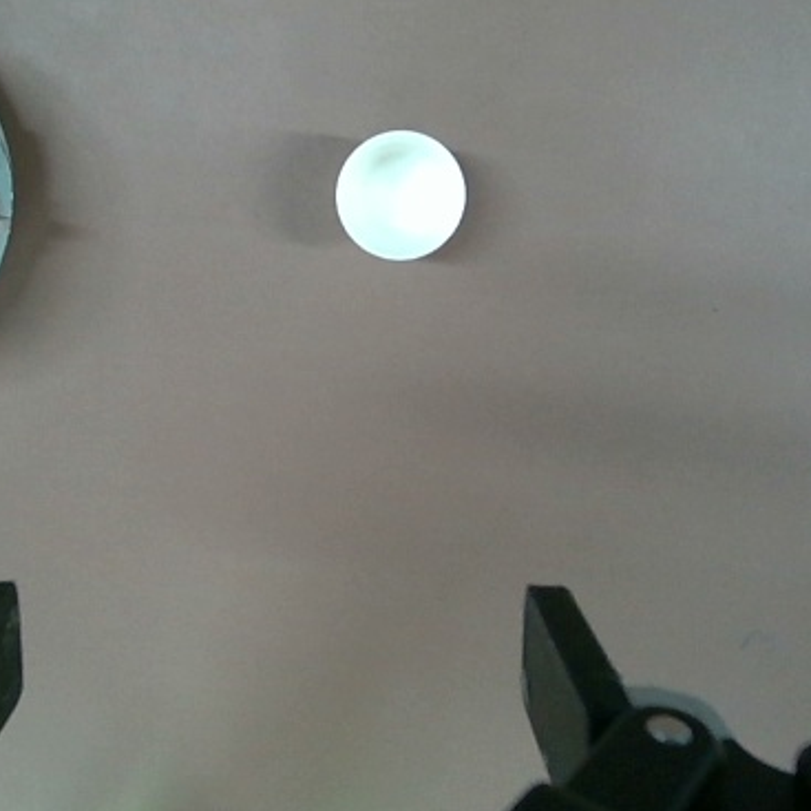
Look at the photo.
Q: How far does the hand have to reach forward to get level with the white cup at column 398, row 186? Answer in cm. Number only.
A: 37.0
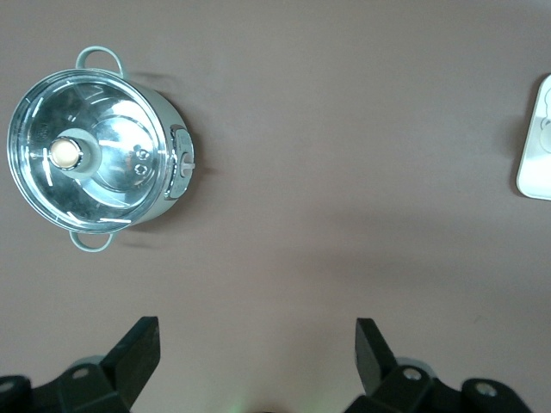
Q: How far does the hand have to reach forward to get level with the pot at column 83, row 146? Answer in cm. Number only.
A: 29.0
